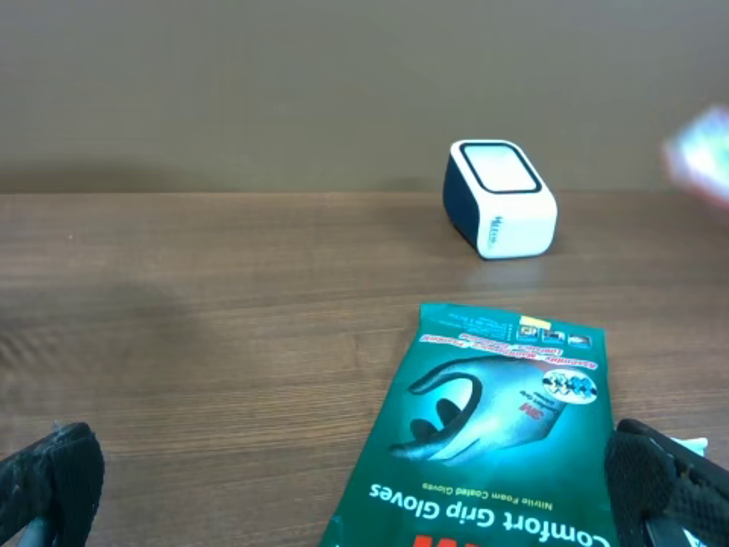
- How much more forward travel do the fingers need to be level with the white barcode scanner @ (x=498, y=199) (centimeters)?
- 39 centimeters.
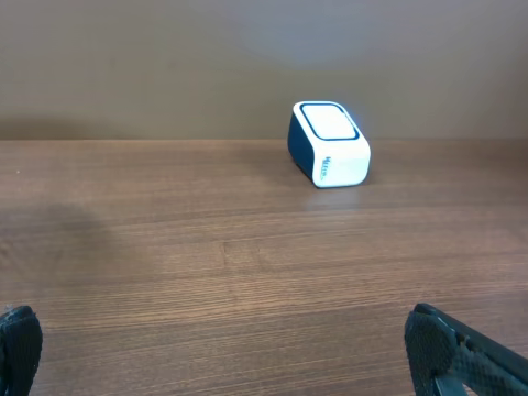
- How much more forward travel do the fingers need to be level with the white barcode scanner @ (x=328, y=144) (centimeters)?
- 39 centimeters.
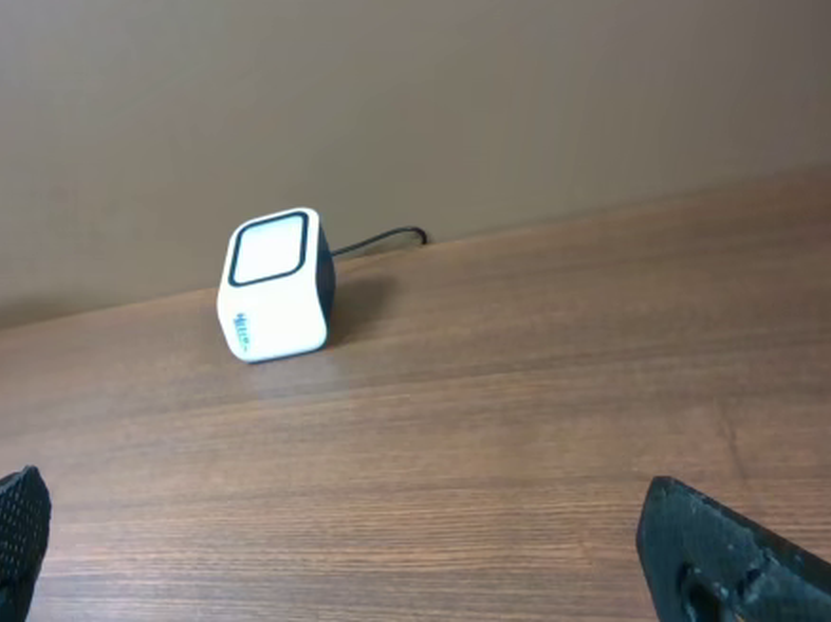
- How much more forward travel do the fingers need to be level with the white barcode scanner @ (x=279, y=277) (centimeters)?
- 39 centimeters.
